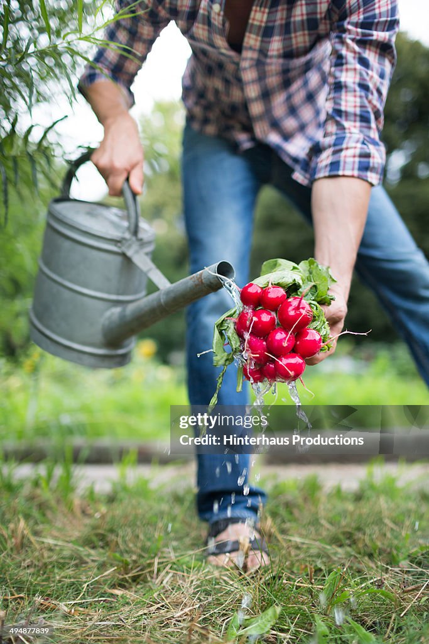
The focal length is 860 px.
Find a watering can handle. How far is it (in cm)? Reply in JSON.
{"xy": [125, 192], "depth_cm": 149.3}
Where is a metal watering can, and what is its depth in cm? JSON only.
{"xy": [103, 280], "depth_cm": 156.4}
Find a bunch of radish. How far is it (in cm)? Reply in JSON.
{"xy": [274, 323], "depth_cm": 120.6}
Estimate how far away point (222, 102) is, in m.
1.66
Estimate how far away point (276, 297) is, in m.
1.21
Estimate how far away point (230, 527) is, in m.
1.48
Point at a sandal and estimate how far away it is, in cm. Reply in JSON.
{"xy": [235, 543], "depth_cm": 144.1}
